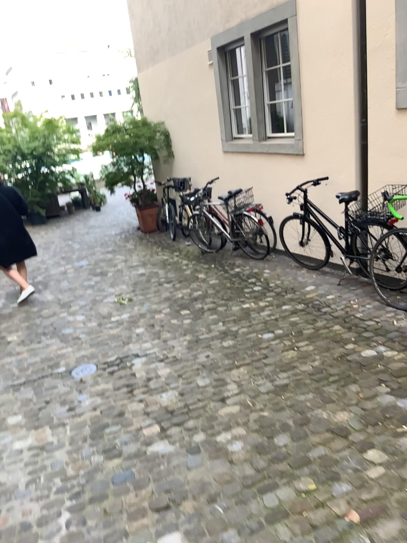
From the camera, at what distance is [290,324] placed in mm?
3758

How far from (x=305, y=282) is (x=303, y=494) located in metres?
3.02

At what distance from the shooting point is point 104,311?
15.2 feet

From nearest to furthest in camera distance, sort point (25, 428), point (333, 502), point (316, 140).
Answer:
1. point (333, 502)
2. point (25, 428)
3. point (316, 140)

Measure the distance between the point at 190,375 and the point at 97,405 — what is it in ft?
2.10

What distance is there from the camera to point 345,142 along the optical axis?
14.6 feet

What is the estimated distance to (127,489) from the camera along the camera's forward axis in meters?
2.14

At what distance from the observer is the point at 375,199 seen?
4227 millimetres

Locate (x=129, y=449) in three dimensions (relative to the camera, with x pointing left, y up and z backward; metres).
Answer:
(0.39, -0.98, -2.43)

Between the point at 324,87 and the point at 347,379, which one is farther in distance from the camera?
the point at 324,87

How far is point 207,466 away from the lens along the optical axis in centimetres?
222

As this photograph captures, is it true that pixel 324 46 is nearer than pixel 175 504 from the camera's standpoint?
No

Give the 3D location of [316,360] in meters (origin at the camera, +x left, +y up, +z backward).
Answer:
(-0.77, -0.64, -3.09)

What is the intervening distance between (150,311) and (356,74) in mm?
2921

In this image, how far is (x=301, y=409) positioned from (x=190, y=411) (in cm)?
64

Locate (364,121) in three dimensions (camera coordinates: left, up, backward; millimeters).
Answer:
(-1468, 1309, -4117)

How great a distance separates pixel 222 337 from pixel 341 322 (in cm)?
97

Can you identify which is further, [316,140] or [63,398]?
[316,140]

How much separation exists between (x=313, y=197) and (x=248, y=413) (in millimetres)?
3028

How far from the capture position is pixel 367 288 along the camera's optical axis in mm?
4316

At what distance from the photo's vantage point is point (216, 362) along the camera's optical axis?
324 centimetres

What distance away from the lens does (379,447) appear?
2.18 meters

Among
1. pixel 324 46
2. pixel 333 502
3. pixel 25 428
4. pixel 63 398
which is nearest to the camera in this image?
pixel 333 502
